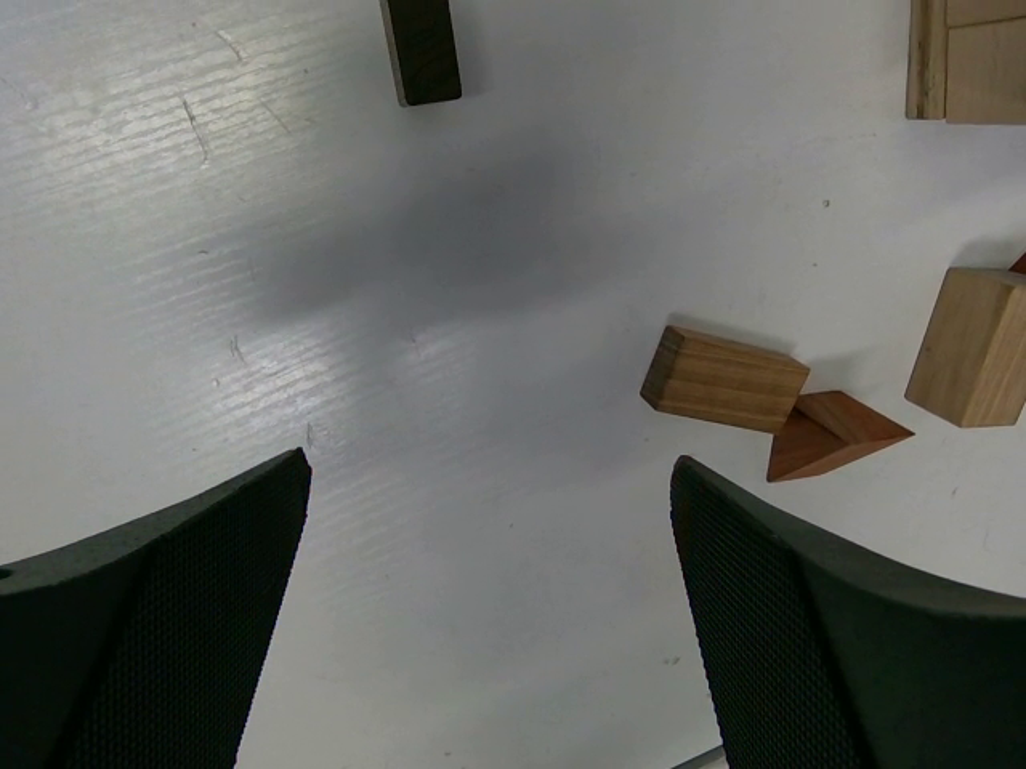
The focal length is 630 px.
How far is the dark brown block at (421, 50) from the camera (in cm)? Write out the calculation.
True size ≈ 1.8 cm
Edge pixels: (388, 55), (456, 45)
Apparent size = √((456 − 388)² + (55 − 45)²) = 69 px
Depth = focal length × true size ÷ apparent size = 630 × 1.8 ÷ 69 = 16.4 cm
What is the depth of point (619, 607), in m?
0.288
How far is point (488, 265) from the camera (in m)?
0.209
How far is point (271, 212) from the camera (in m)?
0.187
